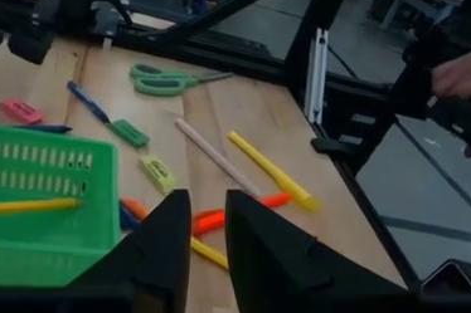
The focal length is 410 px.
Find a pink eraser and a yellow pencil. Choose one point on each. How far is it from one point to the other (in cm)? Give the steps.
Pink eraser: at (15, 108), depth ≈ 41.7 cm
Yellow pencil: at (301, 196), depth ≈ 42.0 cm
Gap in the image plane ≈ 30.7 cm
Depth gap = 42.0 − 41.7 = 0.3 cm
Total distance = √(gap in the image plane² + depth gap²) = √(30.7² + 0.3²) = 30.7 cm
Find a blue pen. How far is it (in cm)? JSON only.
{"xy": [74, 87], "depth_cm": 48.2}
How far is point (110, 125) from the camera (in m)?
0.441
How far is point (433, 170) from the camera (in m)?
2.553
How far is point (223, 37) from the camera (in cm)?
76.3
